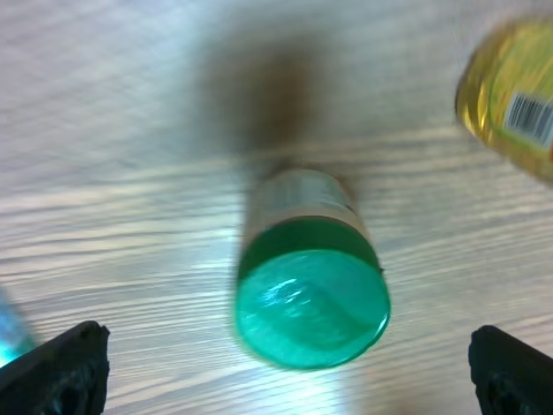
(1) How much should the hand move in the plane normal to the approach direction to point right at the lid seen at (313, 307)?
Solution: right by 0.2 inches / down by 1.0 inches
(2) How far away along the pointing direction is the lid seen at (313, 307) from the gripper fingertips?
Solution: 1.8 inches
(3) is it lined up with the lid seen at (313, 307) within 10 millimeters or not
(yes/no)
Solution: no
